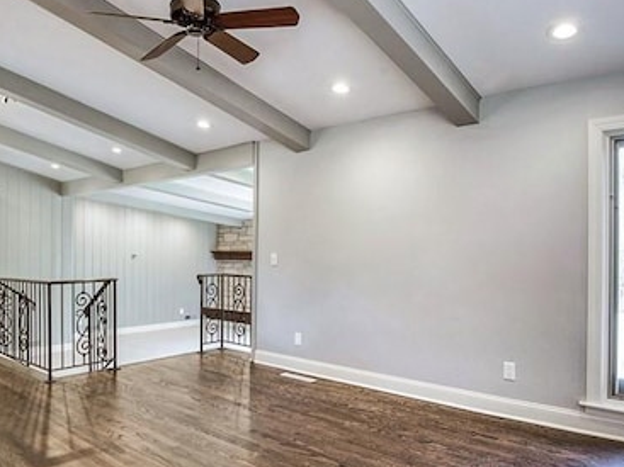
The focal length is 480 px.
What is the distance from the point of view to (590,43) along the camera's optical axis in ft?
11.3

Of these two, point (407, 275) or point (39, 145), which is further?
point (39, 145)

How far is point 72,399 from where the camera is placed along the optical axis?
4.17m

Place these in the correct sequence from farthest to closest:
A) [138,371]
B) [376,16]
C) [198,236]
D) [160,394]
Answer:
[198,236]
[138,371]
[160,394]
[376,16]

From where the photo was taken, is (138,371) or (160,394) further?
(138,371)

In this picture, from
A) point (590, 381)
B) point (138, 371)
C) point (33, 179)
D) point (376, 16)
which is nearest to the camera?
point (376, 16)

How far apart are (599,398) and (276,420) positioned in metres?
2.42

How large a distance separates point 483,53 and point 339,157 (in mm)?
1847

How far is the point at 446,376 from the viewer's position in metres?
4.31

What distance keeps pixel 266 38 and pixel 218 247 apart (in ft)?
25.6

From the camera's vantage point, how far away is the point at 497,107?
13.7 feet

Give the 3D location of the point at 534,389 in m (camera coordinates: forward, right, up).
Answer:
(3.88, 1.75, -1.25)

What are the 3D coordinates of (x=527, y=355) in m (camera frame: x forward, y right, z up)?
(3.93, 1.71, -0.99)

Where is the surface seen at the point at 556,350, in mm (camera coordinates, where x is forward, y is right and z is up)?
(3805, 1872, -912)

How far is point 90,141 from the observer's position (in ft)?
21.0

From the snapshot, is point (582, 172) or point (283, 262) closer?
point (582, 172)

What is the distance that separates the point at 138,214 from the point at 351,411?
7.09m

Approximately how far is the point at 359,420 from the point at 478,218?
196 cm

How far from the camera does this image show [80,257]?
28.9 ft

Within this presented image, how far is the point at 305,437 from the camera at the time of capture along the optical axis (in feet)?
11.2

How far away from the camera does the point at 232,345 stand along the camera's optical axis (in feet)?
22.7

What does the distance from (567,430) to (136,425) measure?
3.26 m

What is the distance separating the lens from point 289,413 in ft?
12.9
